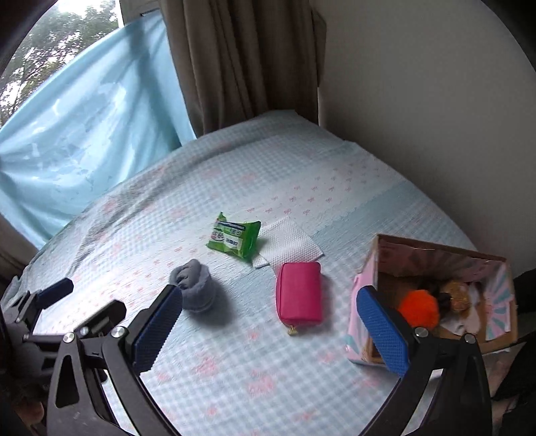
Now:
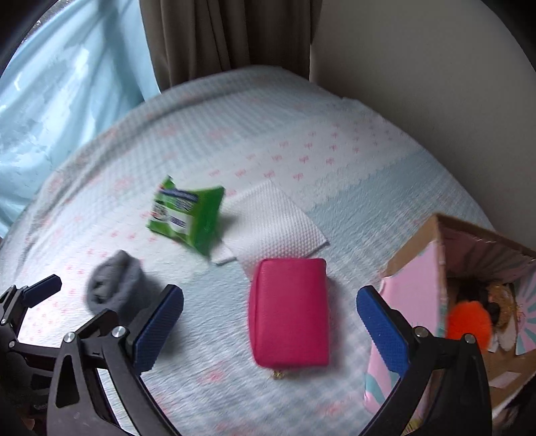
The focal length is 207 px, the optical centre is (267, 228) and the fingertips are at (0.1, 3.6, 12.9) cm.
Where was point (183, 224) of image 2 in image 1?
[235, 243]
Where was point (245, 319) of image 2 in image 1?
[273, 299]
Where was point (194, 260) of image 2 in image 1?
[241, 266]
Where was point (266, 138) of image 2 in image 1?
[285, 182]
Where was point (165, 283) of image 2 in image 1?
[222, 280]
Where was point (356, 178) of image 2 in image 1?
[345, 211]
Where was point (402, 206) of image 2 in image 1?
[378, 229]
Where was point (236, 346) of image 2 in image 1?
[267, 316]
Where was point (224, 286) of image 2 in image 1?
[261, 280]
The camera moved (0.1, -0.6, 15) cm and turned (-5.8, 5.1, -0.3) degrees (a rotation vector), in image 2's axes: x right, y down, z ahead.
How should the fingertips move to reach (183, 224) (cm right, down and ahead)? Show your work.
Same point in image 1: (235, 243)
Lens distortion: too large to triangulate
Depth ≈ 20.6 cm
Right of the camera ≈ -8.9 cm
Down from the camera ≈ -0.5 cm
From the fingertips = (right, down, depth) - fingertips = (-8.9, -0.5, 20.6) - (0.1, 3.6, 12.9) = (-9.0, -4.1, 7.7) cm
If I closed now, would that point be between the fingertips? no
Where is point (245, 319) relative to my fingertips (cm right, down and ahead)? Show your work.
Same point in image 1: (273, 299)
Lens distortion: small
Without the rotation = (273, 299) rotated by (5.8, -5.1, 0.3) degrees = (254, 276)
Shift in y = 276 - 319 = -43 px
Pixels from centre = 276 - 228 = 48 px
Depth = (focal length * move down - pixels from centre * move ahead) / shift = (207 * (-0.6) - 48 * 15) / (-43) = (-124.2 - 720) / (-43) = -844.2 / (-43) = 19.6 cm
Right of the camera ≈ -2.3 cm
Down from the camera ≈ 9.2 cm
From the fingertips = (right, down, depth) - fingertips = (-2.3, 9.2, 19.6) - (0.1, 3.6, 12.9) = (-2.4, 5.6, 6.7) cm
If I closed now, would that point be between the fingertips? no
